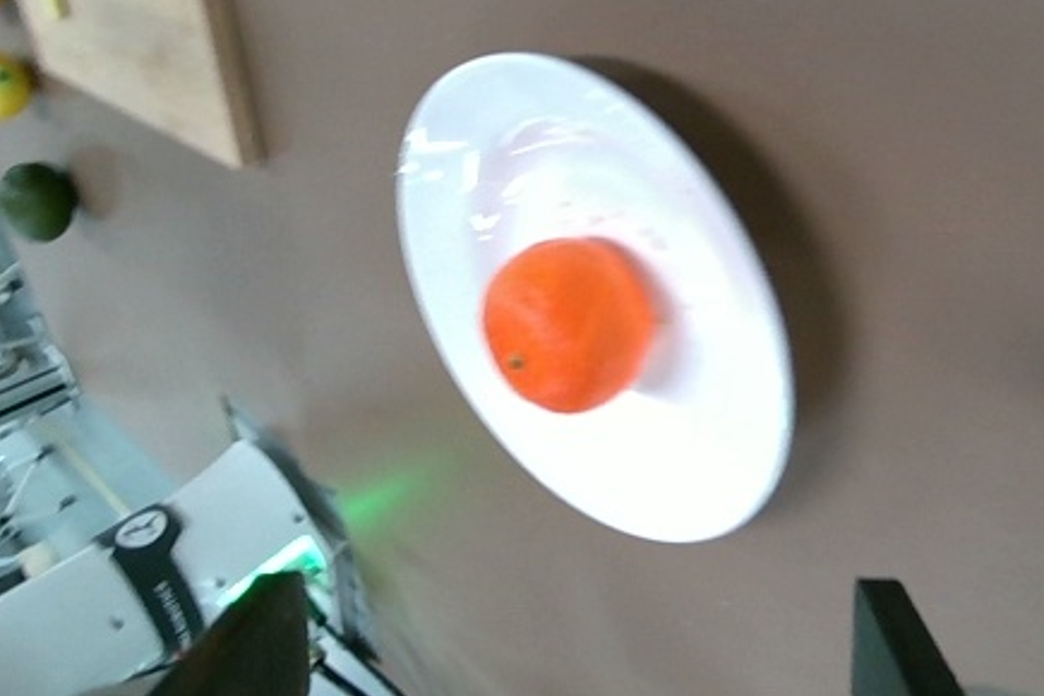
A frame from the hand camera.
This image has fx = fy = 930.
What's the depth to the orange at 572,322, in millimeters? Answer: 358 millimeters or so.
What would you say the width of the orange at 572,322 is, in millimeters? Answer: Somewhere near 69 millimeters.
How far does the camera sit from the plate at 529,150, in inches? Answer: It's 16 inches away.
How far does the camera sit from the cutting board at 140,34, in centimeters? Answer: 63 centimeters, roughly.
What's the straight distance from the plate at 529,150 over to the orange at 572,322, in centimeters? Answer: Just about 8 centimeters.
